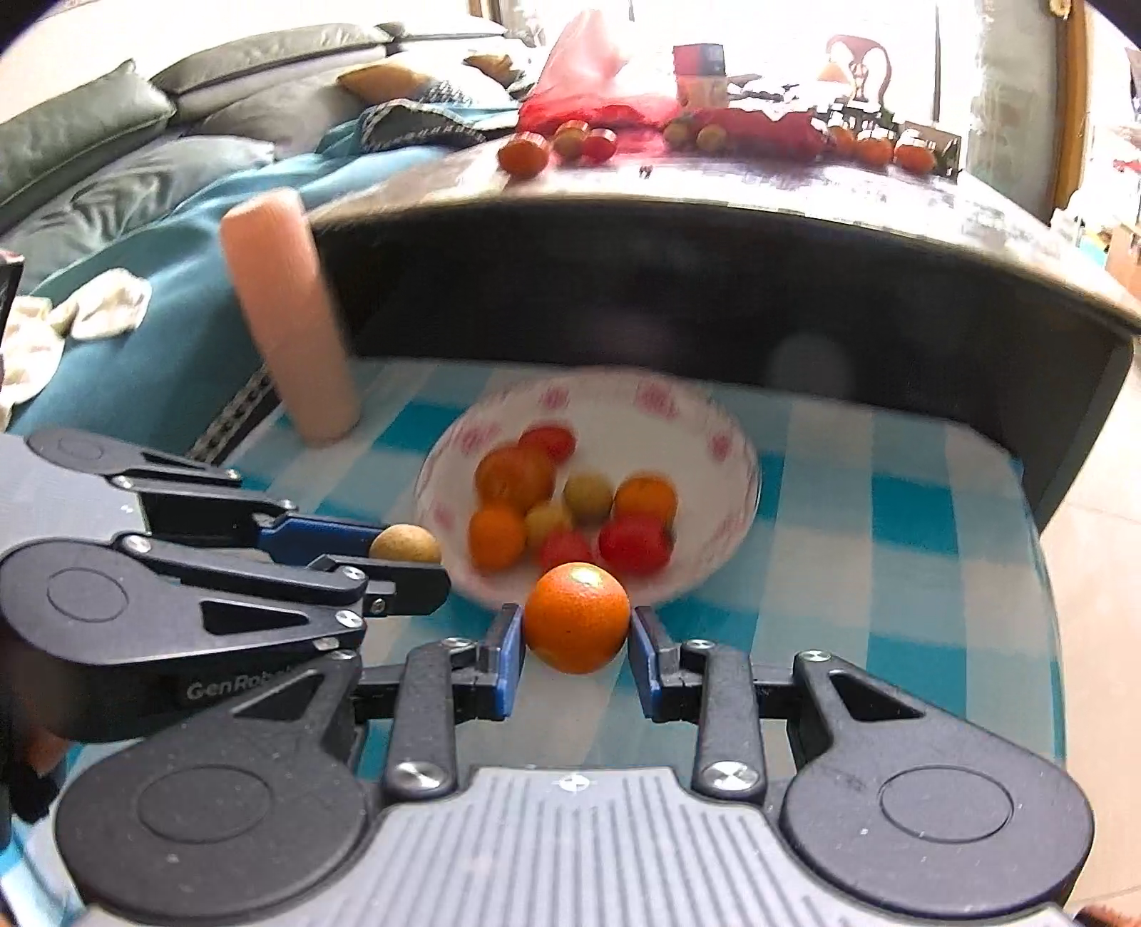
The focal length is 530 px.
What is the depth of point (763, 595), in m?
0.250
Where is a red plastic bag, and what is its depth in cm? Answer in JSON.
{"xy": [592, 82], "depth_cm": 57.0}
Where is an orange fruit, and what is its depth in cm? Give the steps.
Pixel: (497, 533)
Opposite edges: (497, 504), (497, 570)
Span in pixels = 570 - 504 = 66 px
True span ≈ 3.2 cm
Depth = focal length * true span / span in pixels = 530 * 3.2 / 66 = 25.7 cm
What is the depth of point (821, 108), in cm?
52.2
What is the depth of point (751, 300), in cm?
30.0
